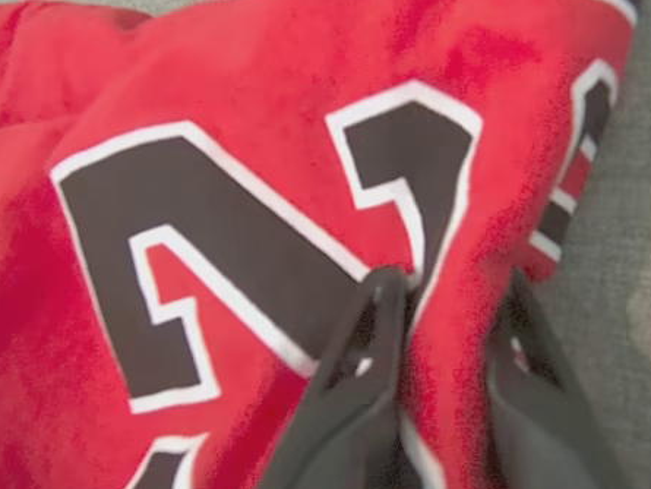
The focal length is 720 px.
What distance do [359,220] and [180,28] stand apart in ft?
0.155

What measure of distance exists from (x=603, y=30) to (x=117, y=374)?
93mm

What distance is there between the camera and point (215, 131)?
10.7 centimetres

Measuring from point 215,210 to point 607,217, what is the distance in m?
0.057

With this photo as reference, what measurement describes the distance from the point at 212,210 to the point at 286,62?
0.023 metres

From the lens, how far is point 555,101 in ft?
0.265

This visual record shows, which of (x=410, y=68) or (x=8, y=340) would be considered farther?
(x=8, y=340)

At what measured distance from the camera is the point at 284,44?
0.330 ft

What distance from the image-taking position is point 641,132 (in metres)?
0.100

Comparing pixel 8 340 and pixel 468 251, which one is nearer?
pixel 468 251

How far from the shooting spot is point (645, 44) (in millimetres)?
101

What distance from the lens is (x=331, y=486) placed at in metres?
0.068

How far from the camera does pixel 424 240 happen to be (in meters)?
0.091

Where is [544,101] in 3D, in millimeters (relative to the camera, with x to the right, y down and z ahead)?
(25, -17, 81)

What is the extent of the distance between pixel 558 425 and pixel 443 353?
16mm

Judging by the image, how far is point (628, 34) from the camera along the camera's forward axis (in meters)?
0.087

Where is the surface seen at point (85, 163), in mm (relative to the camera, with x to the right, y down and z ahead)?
(-38, -13, 120)

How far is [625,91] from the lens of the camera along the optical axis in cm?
10.3

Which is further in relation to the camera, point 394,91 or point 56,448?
point 56,448

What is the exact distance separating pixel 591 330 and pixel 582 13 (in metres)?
0.047

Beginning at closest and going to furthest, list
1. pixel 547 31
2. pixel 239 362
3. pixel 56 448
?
pixel 547 31, pixel 239 362, pixel 56 448

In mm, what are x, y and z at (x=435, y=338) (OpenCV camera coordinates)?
(12, 11, 81)

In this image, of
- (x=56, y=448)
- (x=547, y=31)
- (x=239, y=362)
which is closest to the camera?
(x=547, y=31)
